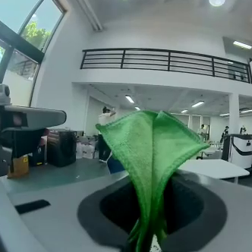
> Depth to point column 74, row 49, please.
About 320.6 cm.
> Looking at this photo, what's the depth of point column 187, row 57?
About 276.0 cm.
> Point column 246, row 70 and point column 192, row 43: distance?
About 216.5 cm.
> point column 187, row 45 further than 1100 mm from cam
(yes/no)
Yes.
